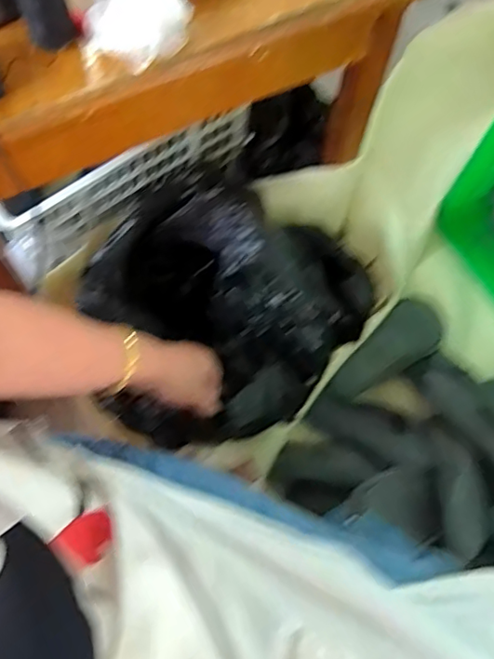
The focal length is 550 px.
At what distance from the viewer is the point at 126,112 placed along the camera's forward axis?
1.701 feet

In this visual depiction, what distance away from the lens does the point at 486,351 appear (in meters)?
1.027

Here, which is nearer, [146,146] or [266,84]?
[266,84]

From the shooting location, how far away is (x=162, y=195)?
2.705ft

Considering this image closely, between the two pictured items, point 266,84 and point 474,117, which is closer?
point 266,84

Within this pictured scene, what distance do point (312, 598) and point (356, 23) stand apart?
0.549 meters

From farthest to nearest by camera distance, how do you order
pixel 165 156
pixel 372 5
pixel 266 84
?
pixel 165 156, pixel 266 84, pixel 372 5

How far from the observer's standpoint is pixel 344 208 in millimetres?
983

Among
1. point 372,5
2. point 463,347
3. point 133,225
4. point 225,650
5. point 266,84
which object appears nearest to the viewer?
point 225,650

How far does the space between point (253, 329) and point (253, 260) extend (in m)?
0.120

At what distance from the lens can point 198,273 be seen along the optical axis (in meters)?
0.862

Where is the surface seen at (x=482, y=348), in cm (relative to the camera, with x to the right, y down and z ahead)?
(40.0, 1.8, 102.6)

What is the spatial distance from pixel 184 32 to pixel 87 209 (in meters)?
0.447

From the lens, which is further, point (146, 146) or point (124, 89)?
point (146, 146)

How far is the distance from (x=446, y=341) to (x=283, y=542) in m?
0.631

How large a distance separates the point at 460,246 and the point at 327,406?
393 mm

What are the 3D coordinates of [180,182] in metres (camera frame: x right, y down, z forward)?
(-0.105, -0.234, 0.829)

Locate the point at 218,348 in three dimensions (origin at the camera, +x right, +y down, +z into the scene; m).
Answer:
(-0.047, 0.020, 0.843)

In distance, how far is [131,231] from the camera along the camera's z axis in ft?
2.687

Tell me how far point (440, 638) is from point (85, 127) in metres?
0.512

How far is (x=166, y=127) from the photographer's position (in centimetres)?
60.9

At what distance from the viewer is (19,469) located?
39.4cm

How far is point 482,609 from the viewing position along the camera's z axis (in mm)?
490
